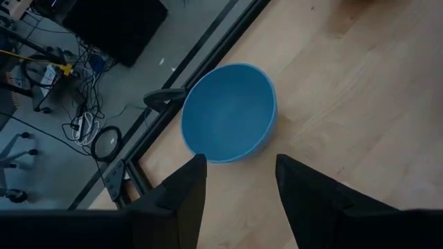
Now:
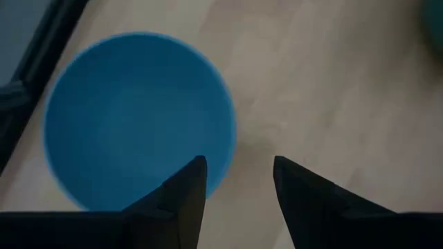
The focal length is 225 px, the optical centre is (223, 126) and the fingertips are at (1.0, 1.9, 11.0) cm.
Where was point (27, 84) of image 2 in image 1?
[186, 89]
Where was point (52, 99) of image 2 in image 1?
[187, 100]
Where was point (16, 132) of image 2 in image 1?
[172, 115]
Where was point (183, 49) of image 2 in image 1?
[261, 76]
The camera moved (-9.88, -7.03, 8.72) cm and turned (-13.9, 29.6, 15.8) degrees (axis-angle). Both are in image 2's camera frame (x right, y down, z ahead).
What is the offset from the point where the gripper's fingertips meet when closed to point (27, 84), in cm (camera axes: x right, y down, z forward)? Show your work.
Match in image 1: (186, 89)
Lens distortion: small
Without the rotation = (186, 89) rotated by (13.9, -29.6, -15.8) degrees = (9, 45)
Parallax in y = 45 − 84 = -39 px
Pixels from centre = 45 − 126 = -81 px
Depth = (focal length × move down − pixels from centre × move ahead) ÷ parallax = (225 × (-7.03) − (-81) × 8.72) ÷ (-39) = (-1581.75 − (-706.32)) ÷ (-39) = -875.43 ÷ (-39) = 22.4 cm
Right of the camera ≈ -19.8 cm
Down from the camera ≈ -4.3 cm
Offset = (right, down, depth) − fingertips = (-19.8, -4.3, 22.4) − (1.0, 1.9, 11.0) = (-20.8, -6.2, 11.4) cm
Between the fingers? no
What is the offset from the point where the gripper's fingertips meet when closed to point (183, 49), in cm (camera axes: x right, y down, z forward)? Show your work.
Match in image 1: (261, 76)
Lens distortion: small
Without the rotation = (261, 76) rotated by (13.9, -29.6, -15.8) degrees = (113, 15)
Parallax in x = 113 − 183 = -70 px
Pixels from centre = 113 − 223 = -110 px
Depth = (focal length × move right − pixels from centre × move ahead) ÷ parallax = (225 × (-9.88) − (-110) × 8.72) ÷ (-70) = (-2223 − (-959.2)) ÷ (-70) = -1263.8 ÷ (-70) = 18.1 cm
Right of the camera = (x − centre x) × depth ÷ focal length = (183 − 223) × 18.1 ÷ 225 = -3.2 cm
Down from the camera = (y − centre y) × depth ÷ focal length = (49 − 126) × 18.1 ÷ 225 = -6.2 cm
Offset = (right, down, depth) − fingertips = (-3.2, -6.2, 18.1) − (1.0, 1.9, 11.0) = (-4.2, -8.1, 7.1) cm
Between the fingers? no
